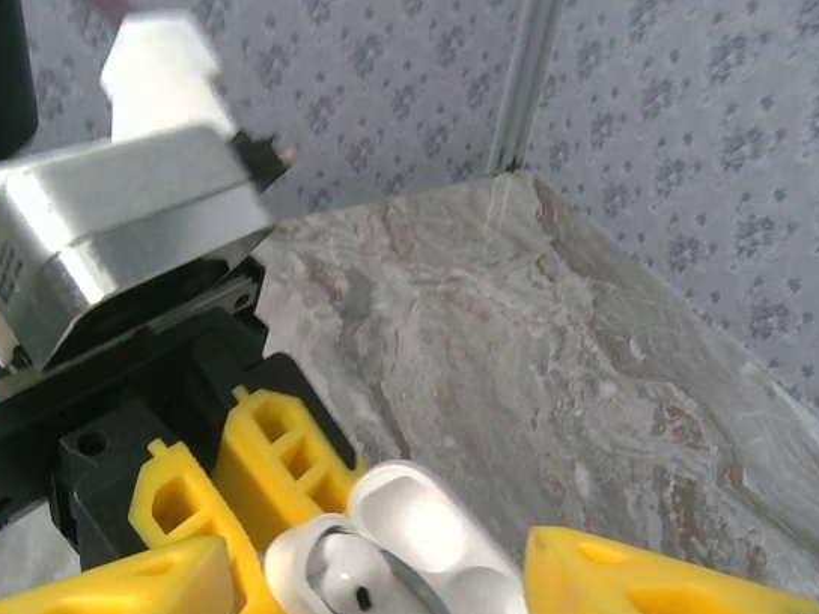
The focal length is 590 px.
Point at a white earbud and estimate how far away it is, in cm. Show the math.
Location: (354, 587)
Endpoints: (318, 582), (392, 588)
Size in pixels = √((392 − 318)² + (588 − 582)²) = 74 px
Actual size ≈ 1.6 cm
Distance from the camera = focal length × actual size / size in pixels = 590 × 1.6 / 74 = 12.8 cm
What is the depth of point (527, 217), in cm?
75.9
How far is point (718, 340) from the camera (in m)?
0.62
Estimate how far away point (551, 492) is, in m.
0.48
